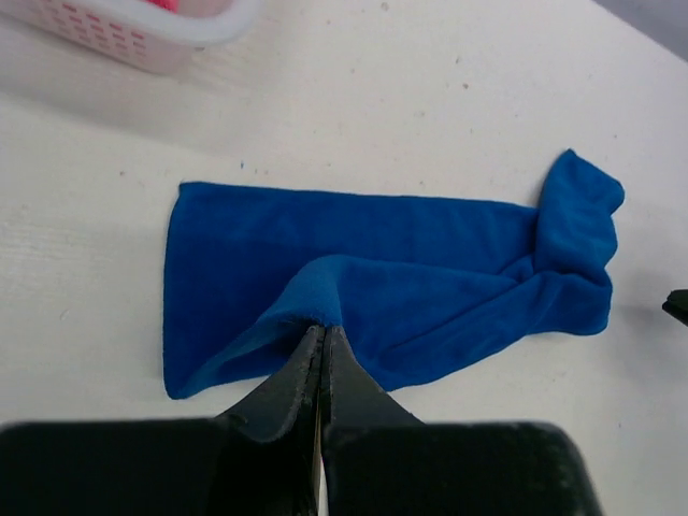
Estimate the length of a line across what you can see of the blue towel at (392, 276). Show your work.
Actual size: about 15.3 cm
Edge pixels: (386, 197), (402, 386)
Size in the image = sqrt((402 - 386)^2 + (386 - 197)^2) = 190 px
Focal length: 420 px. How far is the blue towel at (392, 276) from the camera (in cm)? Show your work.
Depth = focal length * actual size / size in the image = 420 * 15.3 / 190 = 33.8 cm
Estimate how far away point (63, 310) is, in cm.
24.1
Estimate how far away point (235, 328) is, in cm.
28.3
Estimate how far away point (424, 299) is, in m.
0.341
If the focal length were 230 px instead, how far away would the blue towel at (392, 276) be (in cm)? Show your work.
Depth = focal length * actual size / size in the image = 230 * 15.3 / 190 = 18.5 cm
